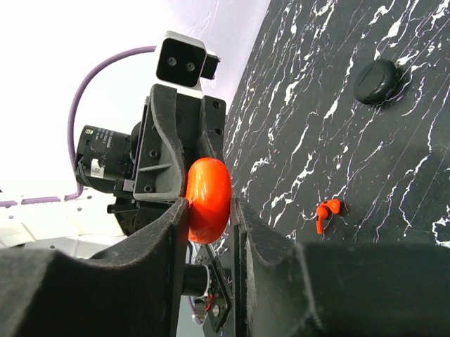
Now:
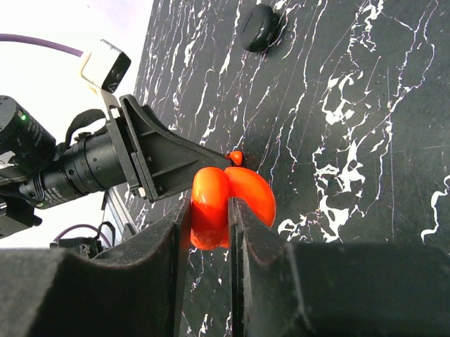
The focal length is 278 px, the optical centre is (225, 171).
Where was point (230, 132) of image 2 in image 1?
[330, 179]
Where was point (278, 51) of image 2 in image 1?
[397, 107]
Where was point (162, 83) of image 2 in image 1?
[258, 116]
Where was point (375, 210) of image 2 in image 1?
out of view
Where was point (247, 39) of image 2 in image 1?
[364, 92]
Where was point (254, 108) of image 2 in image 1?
[362, 160]
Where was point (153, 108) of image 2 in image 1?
[246, 137]
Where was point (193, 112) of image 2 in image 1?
[290, 151]
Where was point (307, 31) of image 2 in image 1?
[437, 93]
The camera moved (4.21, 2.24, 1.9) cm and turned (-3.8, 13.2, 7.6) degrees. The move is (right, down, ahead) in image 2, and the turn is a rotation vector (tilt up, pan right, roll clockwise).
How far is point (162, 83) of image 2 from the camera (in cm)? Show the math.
Same point in image 1: (258, 116)
Lens distortion: small
With the camera's turn undone = (258, 116) rotated by (3.8, -13.2, -7.6) degrees = (185, 97)
Disparity in x = 185 − 162 = 23 px
Pixels from centre = 185 − 225 = -40 px
Depth = (focal length × move right − pixels from centre × move ahead) / disparity = (278 × 4.21 − (-40) × 1.9) / 23 = (1170.38 − (-76)) / 23 = 1246.38 / 23 = 54.2 cm
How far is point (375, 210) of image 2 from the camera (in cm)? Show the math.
Same point in image 1: out of view, so can't triangulate
Depth ≈ 19.5 cm
